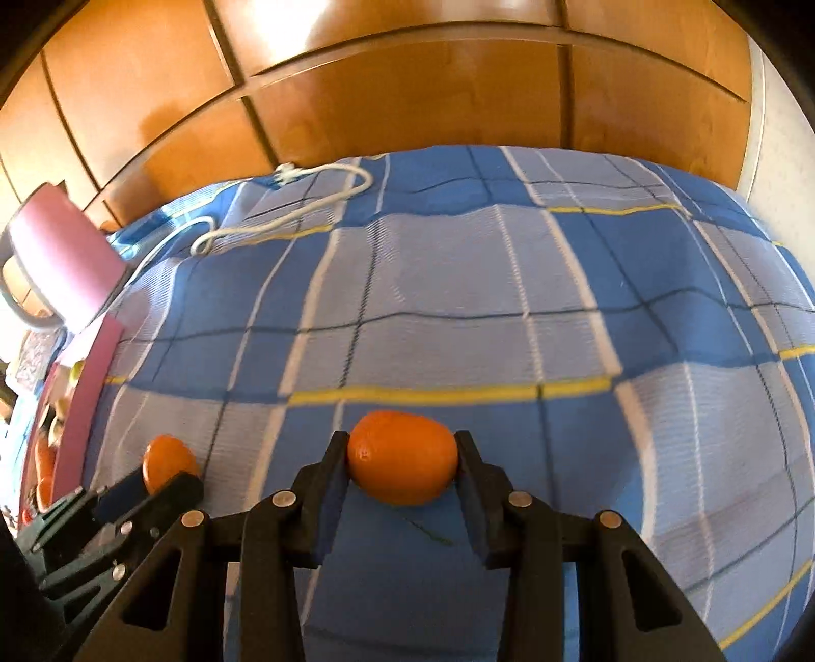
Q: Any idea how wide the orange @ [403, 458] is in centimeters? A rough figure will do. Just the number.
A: 4
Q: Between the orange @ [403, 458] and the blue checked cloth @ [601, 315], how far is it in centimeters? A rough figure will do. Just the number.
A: 13
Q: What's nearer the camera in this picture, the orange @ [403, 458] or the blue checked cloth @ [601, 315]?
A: orange
